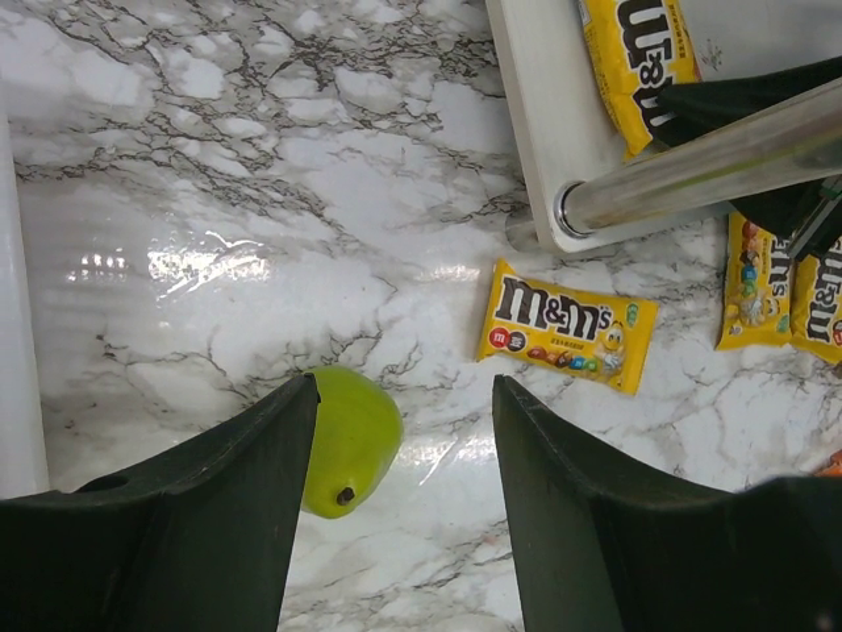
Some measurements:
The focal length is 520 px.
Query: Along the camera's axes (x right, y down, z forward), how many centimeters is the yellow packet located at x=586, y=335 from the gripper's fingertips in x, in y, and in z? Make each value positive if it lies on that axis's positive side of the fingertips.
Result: 10.8, -1.1, 17.6
